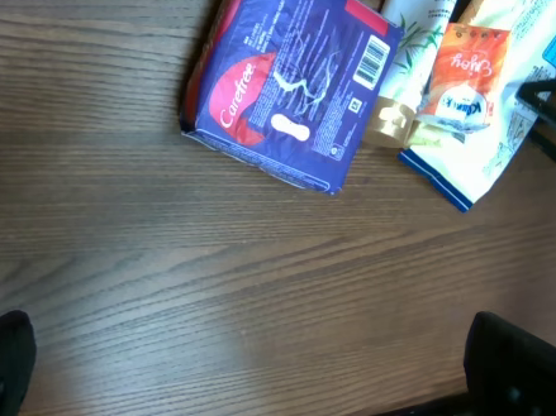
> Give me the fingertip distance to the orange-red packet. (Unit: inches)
10.8 inches.
